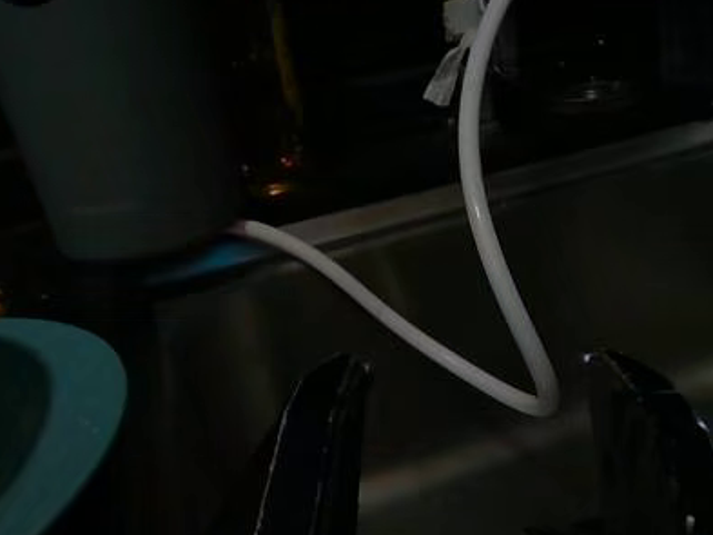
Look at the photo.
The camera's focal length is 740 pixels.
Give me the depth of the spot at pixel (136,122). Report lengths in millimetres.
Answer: 394 millimetres
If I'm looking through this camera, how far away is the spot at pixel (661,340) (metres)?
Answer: 0.555 metres
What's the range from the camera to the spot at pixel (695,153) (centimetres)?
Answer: 52.6 centimetres
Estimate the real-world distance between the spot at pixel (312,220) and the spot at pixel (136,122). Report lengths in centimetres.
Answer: 12.9 centimetres
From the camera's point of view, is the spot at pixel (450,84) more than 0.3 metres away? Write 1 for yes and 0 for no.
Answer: 1
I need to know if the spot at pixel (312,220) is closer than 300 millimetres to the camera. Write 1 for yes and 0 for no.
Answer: 0
